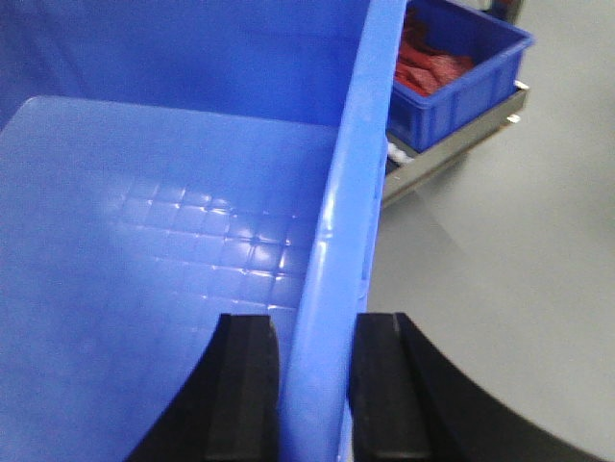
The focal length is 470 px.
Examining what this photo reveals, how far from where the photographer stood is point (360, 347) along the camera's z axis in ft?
0.35

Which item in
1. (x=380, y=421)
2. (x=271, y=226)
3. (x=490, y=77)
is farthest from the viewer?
(x=490, y=77)

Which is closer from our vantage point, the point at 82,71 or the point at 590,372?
the point at 82,71

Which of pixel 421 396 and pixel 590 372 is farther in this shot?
pixel 590 372

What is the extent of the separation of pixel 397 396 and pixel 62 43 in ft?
1.28

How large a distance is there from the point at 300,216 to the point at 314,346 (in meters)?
0.24

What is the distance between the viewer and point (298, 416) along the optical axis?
0.11 meters

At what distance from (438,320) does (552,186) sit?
1.468 ft

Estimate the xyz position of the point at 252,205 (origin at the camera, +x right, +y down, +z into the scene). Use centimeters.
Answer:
(-4.0, -0.9, 34.2)

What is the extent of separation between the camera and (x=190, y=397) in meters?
0.09

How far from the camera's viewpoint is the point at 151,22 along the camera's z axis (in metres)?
0.35

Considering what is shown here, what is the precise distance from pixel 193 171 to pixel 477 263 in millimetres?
867

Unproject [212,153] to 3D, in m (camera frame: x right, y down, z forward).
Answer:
(-0.071, -0.048, 0.359)

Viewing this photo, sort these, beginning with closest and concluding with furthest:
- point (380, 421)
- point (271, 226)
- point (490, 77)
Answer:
point (380, 421) < point (271, 226) < point (490, 77)

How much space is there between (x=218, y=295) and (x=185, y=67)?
0.18 metres

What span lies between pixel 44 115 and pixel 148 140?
0.372 ft

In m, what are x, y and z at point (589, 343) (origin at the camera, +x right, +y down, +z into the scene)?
(0.589, 0.262, 1.003)

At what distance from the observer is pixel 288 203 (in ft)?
1.15

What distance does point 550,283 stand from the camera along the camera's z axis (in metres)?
1.03

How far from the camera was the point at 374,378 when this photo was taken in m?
0.10

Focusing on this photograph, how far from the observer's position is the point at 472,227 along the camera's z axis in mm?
1104

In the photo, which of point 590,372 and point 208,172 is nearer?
point 208,172

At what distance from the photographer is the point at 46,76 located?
39.7 cm
